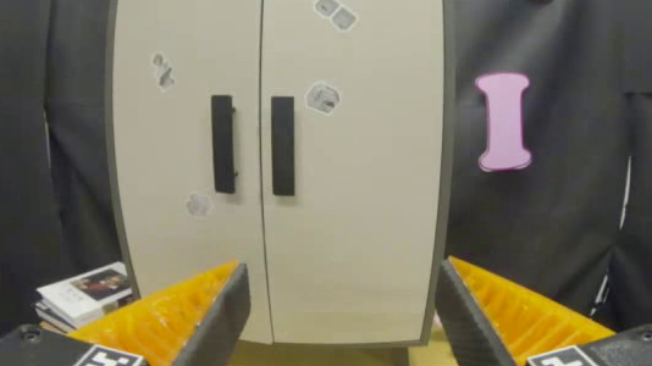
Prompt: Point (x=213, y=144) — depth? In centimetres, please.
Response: Looks like 50 centimetres.

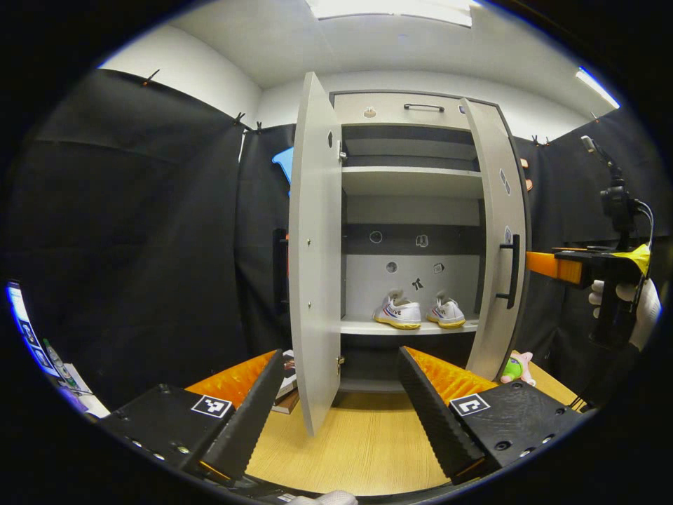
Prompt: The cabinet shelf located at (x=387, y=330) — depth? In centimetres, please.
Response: Looks like 51 centimetres.

